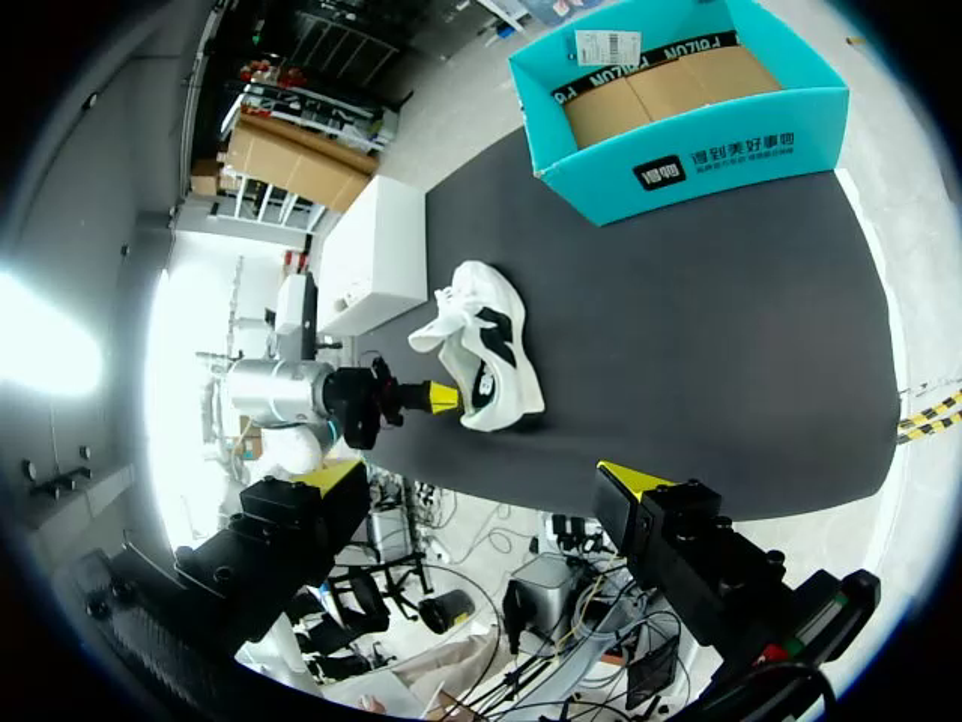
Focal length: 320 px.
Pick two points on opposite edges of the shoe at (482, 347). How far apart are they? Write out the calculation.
Actual size ≈ 23.3 cm
Endpoints: (444, 289), (526, 414)
Size in the image = sqrt((526 - 444)^2 + (414 - 289)^2) = 149 px
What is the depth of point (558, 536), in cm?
106.8
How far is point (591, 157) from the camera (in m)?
0.265
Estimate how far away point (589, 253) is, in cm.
42.5
